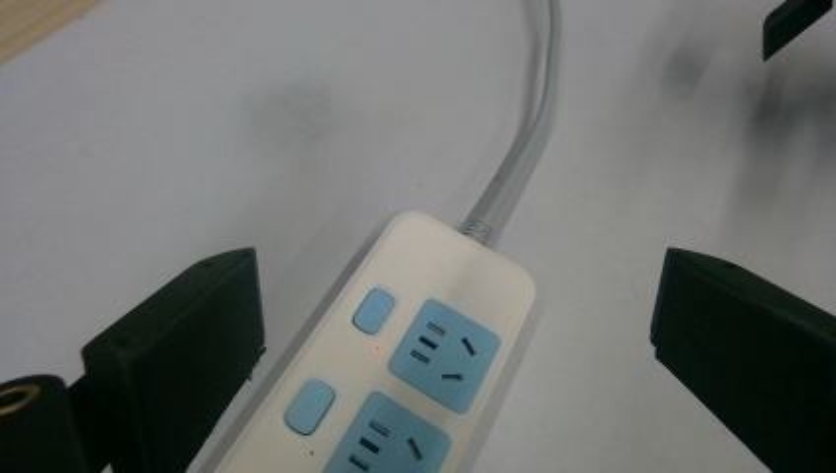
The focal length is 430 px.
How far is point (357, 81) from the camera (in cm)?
26.3
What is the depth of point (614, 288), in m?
0.218
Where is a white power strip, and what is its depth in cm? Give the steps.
Position in the image: (373, 408)
Opposite edges: (315, 331), (470, 440)
Size in the image = √((470 − 315)² + (440 − 331)²) = 189 px
Real size ≈ 7.1 cm
Distance = focal length × real size ÷ size in the image = 430 × 7.1 ÷ 189 = 16.2 cm
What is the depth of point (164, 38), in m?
0.265
